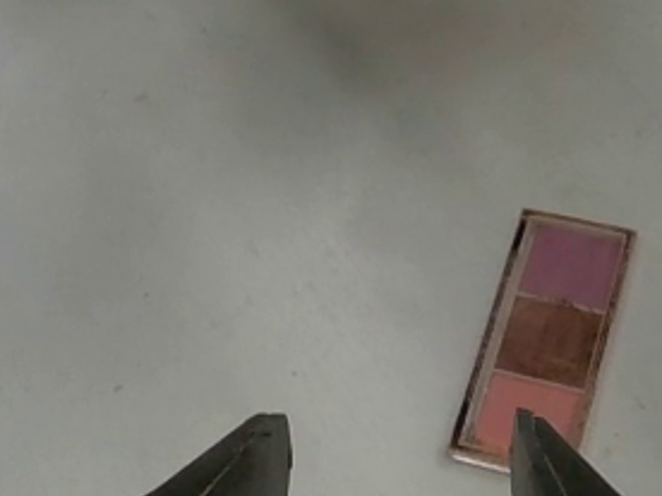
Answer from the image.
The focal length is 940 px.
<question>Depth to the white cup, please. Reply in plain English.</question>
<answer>There isn't a white cup in this view.</answer>
